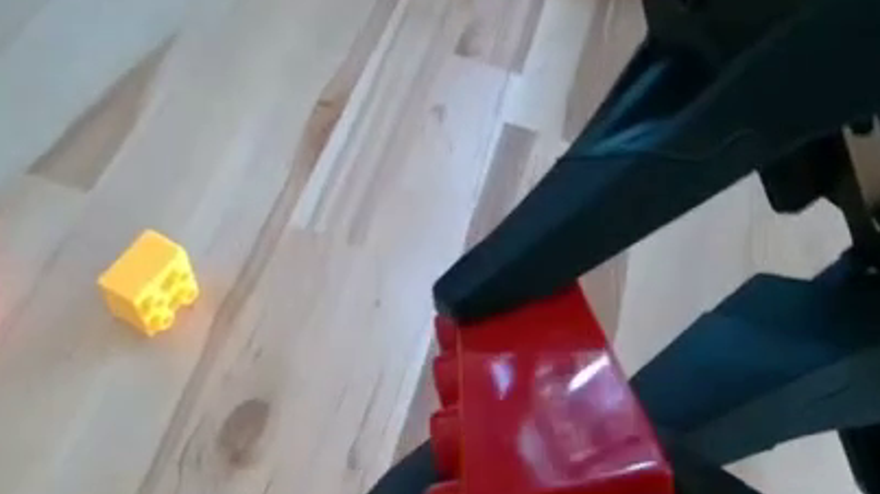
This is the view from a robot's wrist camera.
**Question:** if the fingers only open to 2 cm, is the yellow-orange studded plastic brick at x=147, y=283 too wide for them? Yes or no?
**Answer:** yes

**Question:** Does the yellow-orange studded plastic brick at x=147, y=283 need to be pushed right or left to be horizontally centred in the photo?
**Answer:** right

